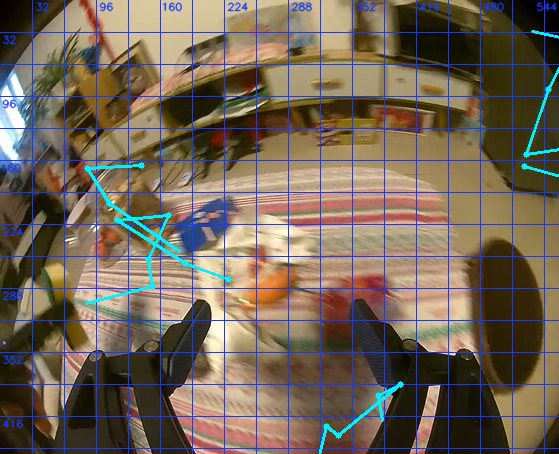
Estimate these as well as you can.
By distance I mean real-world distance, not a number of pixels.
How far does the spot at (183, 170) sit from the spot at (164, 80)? 22.3 in
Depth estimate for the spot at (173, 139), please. 37.0 in
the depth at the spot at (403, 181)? 11.3 in
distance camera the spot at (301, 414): 6.5 in
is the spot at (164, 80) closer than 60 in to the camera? Yes
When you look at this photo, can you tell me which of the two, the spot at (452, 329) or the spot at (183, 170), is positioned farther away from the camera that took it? The spot at (183, 170)
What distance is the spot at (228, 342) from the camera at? 8.5 in
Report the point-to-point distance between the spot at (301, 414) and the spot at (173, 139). 47.9 in
